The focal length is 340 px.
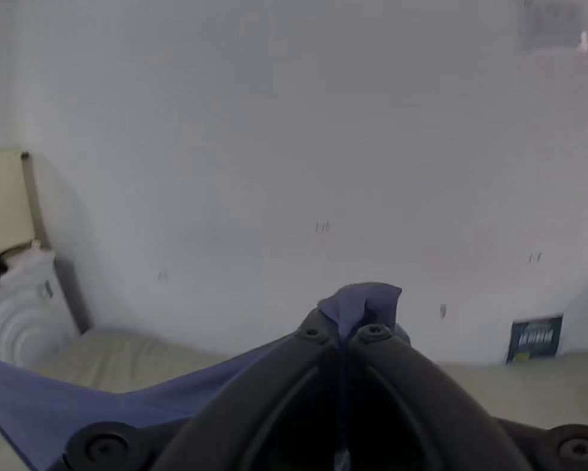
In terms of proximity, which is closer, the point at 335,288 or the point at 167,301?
the point at 335,288

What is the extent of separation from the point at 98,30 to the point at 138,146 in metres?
0.502

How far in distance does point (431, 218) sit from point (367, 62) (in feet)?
1.478

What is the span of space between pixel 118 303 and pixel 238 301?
660mm

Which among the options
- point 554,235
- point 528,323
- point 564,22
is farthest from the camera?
point 528,323

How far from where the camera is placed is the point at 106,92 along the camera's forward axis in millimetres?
1074

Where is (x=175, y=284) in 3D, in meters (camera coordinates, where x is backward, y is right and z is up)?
(-1.237, -0.445, -0.193)

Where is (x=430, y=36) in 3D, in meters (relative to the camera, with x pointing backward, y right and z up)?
(-0.693, 0.334, 0.492)

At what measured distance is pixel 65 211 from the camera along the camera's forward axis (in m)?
1.371

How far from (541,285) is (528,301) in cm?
6.6

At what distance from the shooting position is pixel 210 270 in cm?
115.4

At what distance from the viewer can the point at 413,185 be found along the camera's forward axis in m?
0.845

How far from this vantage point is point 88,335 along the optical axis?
1311 millimetres

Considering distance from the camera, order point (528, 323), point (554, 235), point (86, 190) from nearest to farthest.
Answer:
point (554, 235)
point (528, 323)
point (86, 190)

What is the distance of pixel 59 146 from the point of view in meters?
1.262

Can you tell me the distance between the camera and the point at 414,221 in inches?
34.60

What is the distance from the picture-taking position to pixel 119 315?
4.744 feet

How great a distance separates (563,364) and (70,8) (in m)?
2.253

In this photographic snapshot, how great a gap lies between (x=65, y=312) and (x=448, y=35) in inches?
73.04

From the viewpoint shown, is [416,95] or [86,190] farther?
[86,190]

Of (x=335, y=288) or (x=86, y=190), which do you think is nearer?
(x=335, y=288)

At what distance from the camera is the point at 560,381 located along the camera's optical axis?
2.390ft

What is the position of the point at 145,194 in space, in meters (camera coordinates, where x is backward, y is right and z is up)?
(-1.149, -0.535, 0.126)
